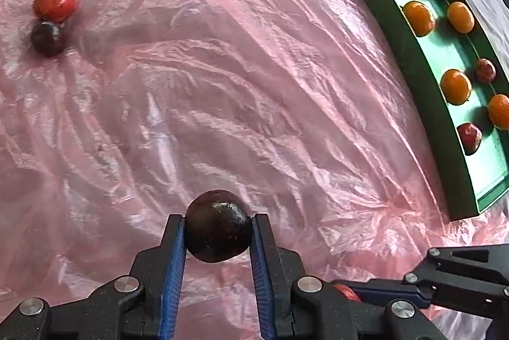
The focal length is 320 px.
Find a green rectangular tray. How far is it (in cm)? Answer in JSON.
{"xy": [394, 20], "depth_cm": 26.4}
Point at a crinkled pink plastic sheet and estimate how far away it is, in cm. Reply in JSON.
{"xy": [161, 114], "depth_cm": 19.8}
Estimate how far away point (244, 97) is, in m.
0.212
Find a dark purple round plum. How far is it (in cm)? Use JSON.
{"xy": [218, 232], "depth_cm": 10.7}
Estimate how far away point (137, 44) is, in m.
0.211
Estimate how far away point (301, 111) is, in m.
0.217
